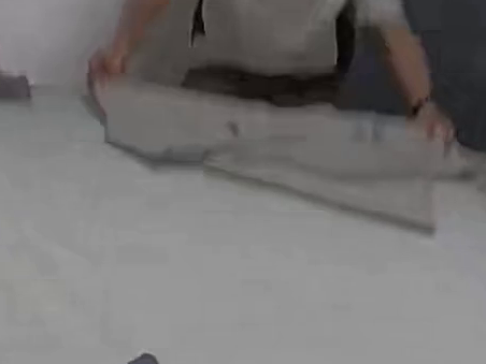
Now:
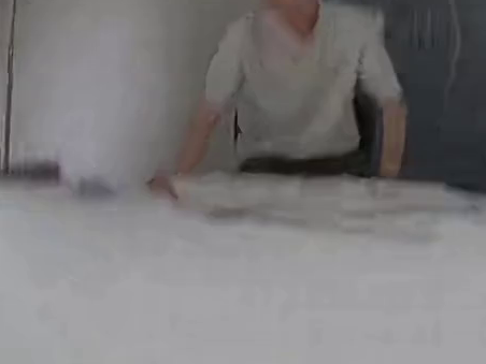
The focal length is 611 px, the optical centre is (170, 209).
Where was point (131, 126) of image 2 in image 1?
[80, 9]
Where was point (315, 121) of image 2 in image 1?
[292, 31]
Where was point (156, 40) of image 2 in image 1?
out of view
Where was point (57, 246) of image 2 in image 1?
out of view
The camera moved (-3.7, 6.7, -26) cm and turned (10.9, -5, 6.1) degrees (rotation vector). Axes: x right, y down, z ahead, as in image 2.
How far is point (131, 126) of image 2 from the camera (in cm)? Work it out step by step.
Same point in image 1: (80, 9)
Lens distortion: too large to triangulate
Depth by eye ~ 301.0 cm
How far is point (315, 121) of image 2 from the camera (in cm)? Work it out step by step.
Same point in image 1: (292, 31)
Lens distortion: too large to triangulate
Depth by eye ~ 170.8 cm
